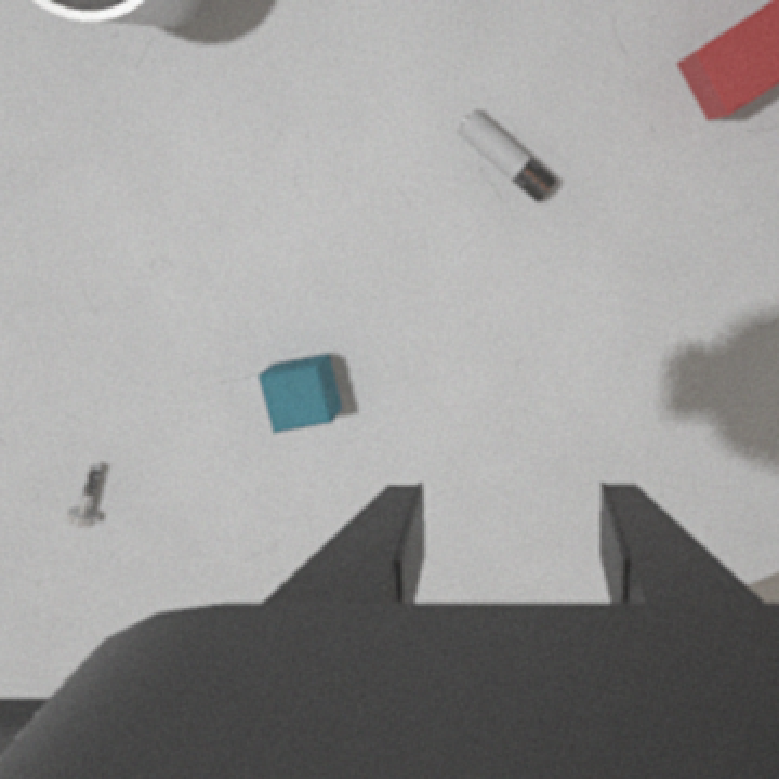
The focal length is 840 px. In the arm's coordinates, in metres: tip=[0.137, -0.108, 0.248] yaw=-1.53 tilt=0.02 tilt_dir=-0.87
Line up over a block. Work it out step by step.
Block: at (751, 57)
Going straight down, the gripper lands at: (504, 313)
Gap right in the image ≈ 0.104 m
Gap up in the image ≈ 0.114 m
Image right, in the arm's axes = (cos(yaw), sin(yaw)) = (cos(-1.53), sin(-1.53)) = (0.041, -0.999)
Image up, in the arm's axes = (-sin(yaw), cos(yaw)) = (0.999, 0.041)
Move = gap right · image right + gap up · image up = 0.104 · (0.041, -0.999) + 0.114 · (0.999, 0.041) = (0.118, -0.099) m
Target = tip + move = (0.137, -0.108) + (0.118, -0.099) = (0.255, -0.207) m
Length of the move = √(0.118² + (-0.099)²) = 0.154 m
Lined up to begin with (within 0.02 m)? 0.154 ≥ 0.02, so no
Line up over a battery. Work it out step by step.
Battery: at (507, 154)
Going straight down, the gripper lands at: (504, 313)
Gap right in the image ≈ 0.001 m
Gap up in the image ≈ 0.076 m
Image right, in the arm's axes = (cos(yaw), sin(yaw)) = (cos(-1.53), sin(-1.53)) = (0.041, -0.999)
Image up, in the arm's axes = (-sin(yaw), cos(yaw)) = (0.999, 0.041)
Move = gap right · image right + gap up · image up = 0.001 · (0.041, -0.999) + 0.076 · (0.999, 0.041) = (0.076, 0.002) m
Target = tip + move = (0.137, -0.108) + (0.076, 0.002) = (0.213, -0.106) m
Length of the move = √(0.076² + 0.002²) = 0.076 m
Lined up to begin with (within 0.02 m)? 0.076 ≥ 0.02, so no
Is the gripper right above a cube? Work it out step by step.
Cube: at (301, 392)
Going straight down, the gripper lands at: (504, 313)
Gap right in the image ≈ -0.097 m
Gap up in the image ≈ -0.033 m
Image right, in the arm's axes = (cos(yaw), sin(yaw)) = (cos(-1.53), sin(-1.53)) = (0.041, -0.999)
Image up, in the arm's axes = (-sin(yaw), cos(yaw)) = (0.999, 0.041)
Move = gap right · image right + gap up · image up = -0.097 · (0.041, -0.999) + (-0.033) · (0.999, 0.041) = (-0.037, 0.096) m
Target = tip + move = (0.137, -0.108) + (-0.037, 0.096) = (0.100, -0.012) m
Length of the move = √((-0.037)² + 0.096²) = 0.103 m
Lined up (within 0.02 m)? 0.103 ≥ 0.02, so no
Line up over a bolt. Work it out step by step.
Bolt: at (85, 511)
Going straight down, the gripper lands at: (504, 313)
Gap right in the image ≈ -0.218 m
Gap up in the image ≈ -0.100 m
Image right, in the arm's axes = (cos(yaw), sin(yaw)) = (cos(-1.53), sin(-1.53)) = (0.041, -0.999)
Image up, in the arm's axes = (-sin(yaw), cos(yaw)) = (0.999, 0.041)
Move = gap right · image right + gap up · image up = -0.218 · (0.041, -0.999) + (-0.100) · (0.999, 0.041) = (-0.109, 0.214) m
Target = tip + move = (0.137, -0.108) + (-0.109, 0.214) = (0.028, 0.106) m
Length of the move = √((-0.109)² + 0.214²) = 0.240 m
Lined up to begin with (within 0.02 m)? 0.240 ≥ 0.02, so no
